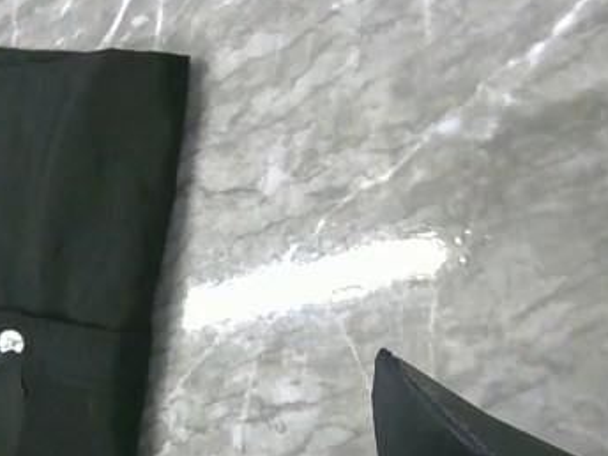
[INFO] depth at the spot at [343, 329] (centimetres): 26.8
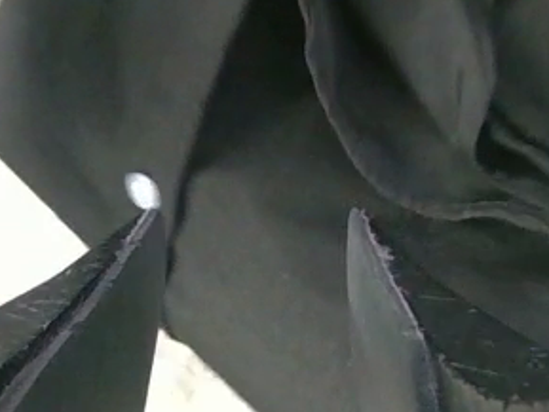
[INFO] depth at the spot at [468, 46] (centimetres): 21.0
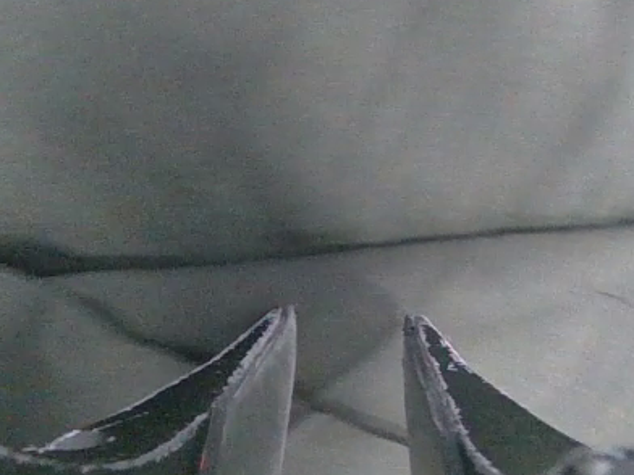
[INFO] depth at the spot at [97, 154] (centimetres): 14.6
